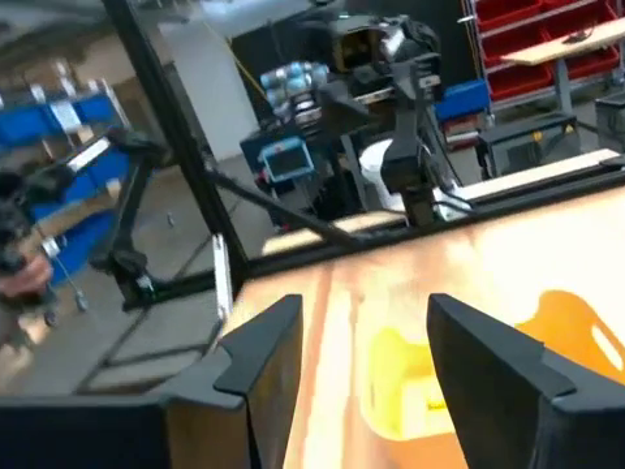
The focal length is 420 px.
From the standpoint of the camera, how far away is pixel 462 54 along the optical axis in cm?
371.4

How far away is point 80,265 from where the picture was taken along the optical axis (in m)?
3.54

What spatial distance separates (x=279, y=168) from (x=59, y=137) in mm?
2030

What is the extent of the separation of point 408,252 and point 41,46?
5158 mm

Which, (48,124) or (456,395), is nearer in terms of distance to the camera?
(456,395)

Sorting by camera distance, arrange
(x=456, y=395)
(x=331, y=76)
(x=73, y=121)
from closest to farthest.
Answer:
(x=456, y=395), (x=331, y=76), (x=73, y=121)

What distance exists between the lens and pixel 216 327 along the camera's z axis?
2.298 feet

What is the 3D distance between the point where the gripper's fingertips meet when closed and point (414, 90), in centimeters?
40.7

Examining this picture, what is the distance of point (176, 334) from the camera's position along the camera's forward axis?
2548mm

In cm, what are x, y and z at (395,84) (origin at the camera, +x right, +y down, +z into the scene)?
(9.0, -16.3, 45.2)

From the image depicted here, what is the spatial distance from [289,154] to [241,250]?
194.5cm

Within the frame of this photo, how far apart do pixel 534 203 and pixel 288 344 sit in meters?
0.72

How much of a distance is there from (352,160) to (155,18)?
3625 mm

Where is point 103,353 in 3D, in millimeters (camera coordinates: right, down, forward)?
(-1290, 736, 2628)

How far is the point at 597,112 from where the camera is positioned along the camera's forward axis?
2.22 m

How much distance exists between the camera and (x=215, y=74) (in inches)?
202.43

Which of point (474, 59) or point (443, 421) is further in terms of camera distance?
point (474, 59)

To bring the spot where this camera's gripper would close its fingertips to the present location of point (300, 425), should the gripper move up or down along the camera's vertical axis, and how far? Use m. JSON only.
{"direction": "down", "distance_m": 0.185}

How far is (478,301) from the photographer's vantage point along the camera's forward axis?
1.725ft

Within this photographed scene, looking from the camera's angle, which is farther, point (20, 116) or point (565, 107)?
point (20, 116)

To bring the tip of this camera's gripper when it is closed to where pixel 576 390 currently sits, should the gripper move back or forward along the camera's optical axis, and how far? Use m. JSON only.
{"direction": "back", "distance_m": 0.050}

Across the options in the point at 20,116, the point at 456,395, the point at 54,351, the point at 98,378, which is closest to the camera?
the point at 456,395

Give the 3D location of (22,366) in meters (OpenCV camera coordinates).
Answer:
(-1.940, 0.885, 2.859)

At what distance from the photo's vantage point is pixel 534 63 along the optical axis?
2.64 metres

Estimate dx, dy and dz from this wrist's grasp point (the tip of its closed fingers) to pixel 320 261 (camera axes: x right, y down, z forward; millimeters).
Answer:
(2, 31, 677)

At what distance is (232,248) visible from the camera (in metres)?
0.80

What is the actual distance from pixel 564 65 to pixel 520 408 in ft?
11.25
